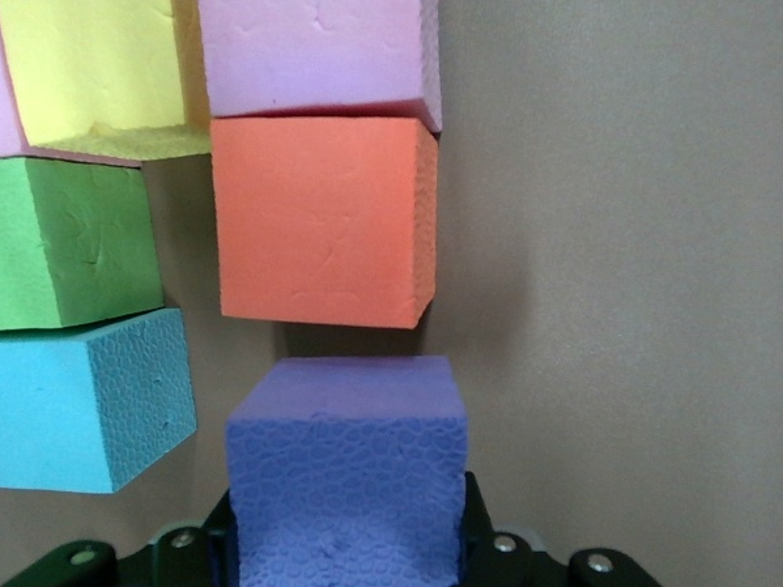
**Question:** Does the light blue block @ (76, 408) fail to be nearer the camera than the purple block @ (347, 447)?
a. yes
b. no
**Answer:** a

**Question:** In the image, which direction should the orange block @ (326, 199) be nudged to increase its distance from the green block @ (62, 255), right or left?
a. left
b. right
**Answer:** b

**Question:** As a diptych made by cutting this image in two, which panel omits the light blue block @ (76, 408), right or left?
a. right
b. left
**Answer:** a

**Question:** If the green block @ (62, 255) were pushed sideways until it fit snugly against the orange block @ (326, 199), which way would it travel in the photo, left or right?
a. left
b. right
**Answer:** b

